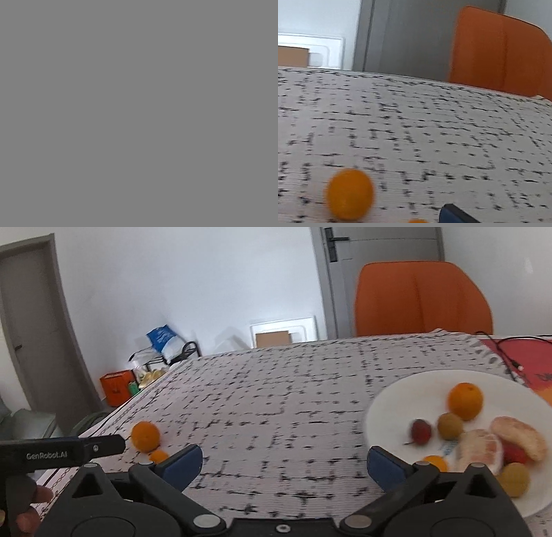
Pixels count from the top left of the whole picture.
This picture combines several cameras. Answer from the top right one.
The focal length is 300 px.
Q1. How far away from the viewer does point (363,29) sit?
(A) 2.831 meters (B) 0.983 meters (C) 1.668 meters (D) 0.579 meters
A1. (C) 1.668 meters

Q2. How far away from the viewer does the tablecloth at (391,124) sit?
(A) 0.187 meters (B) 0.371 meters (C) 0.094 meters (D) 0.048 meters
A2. (B) 0.371 meters

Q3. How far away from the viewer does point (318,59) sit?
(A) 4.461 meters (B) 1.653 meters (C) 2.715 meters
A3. (B) 1.653 meters

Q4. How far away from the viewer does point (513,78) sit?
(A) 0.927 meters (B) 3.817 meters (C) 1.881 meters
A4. (A) 0.927 meters

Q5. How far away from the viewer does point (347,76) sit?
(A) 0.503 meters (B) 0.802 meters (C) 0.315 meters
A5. (A) 0.503 meters

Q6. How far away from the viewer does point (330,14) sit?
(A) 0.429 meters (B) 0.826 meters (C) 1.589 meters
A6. (C) 1.589 meters

